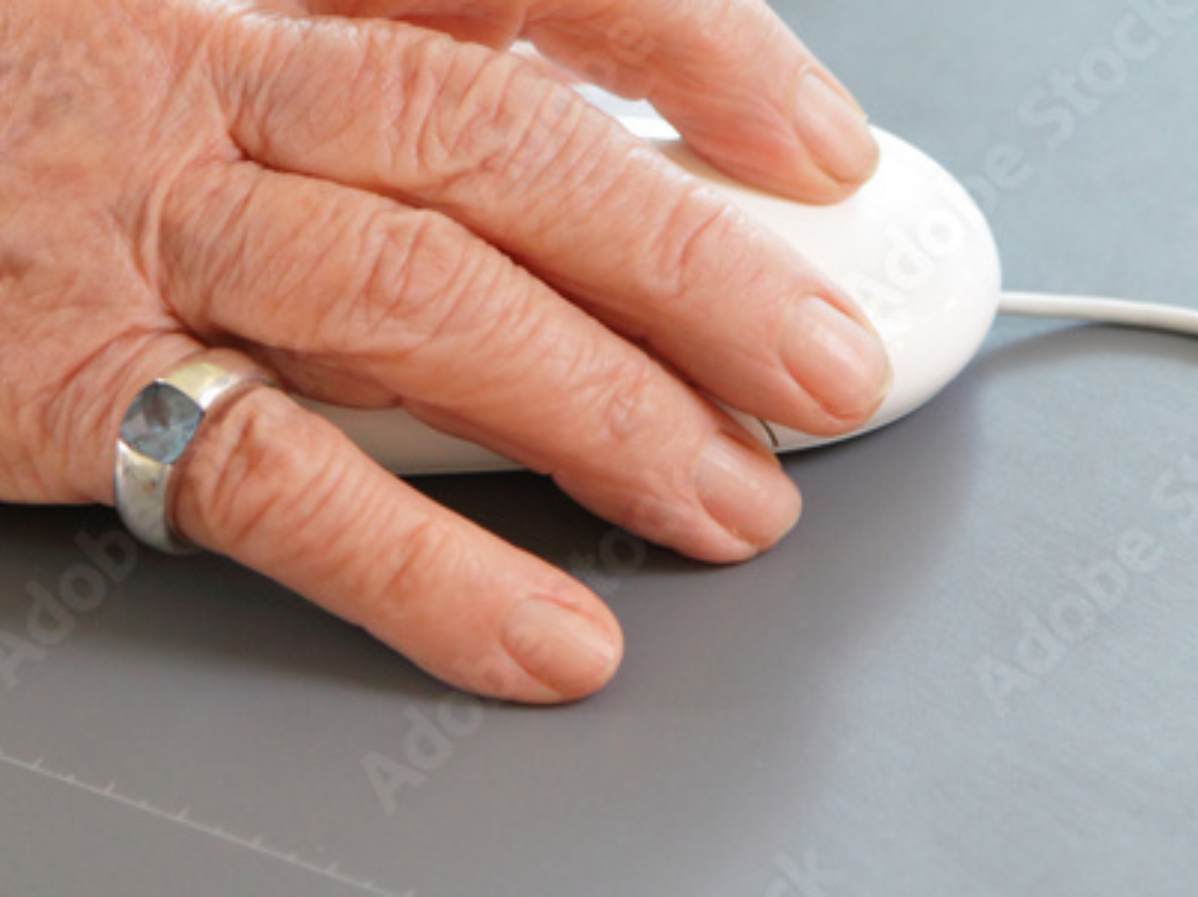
Measured along its longest side, the silver ring is about twenty-one millimetres.
The white computer mouse is at a depth of three hundred sixty-seven millimetres.
